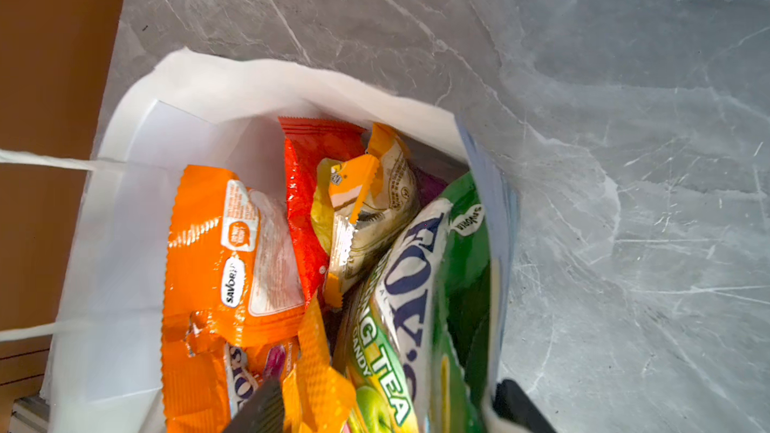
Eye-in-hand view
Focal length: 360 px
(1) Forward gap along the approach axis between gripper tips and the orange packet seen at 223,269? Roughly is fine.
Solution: 3 inches
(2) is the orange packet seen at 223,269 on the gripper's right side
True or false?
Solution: false
